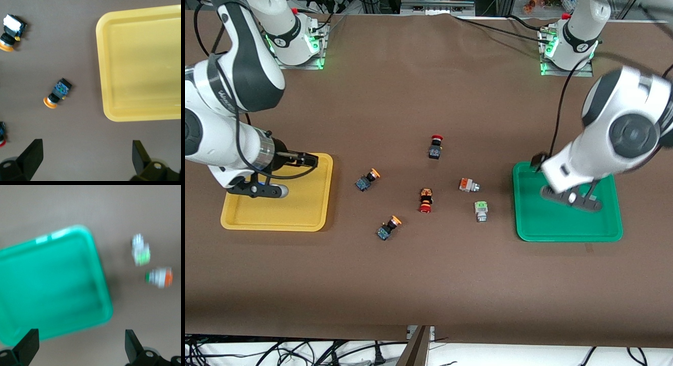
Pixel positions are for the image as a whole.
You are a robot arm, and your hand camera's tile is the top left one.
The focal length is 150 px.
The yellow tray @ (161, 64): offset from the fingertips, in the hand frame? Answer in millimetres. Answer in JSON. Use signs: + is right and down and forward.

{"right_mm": 162, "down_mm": -93, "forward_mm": 214}

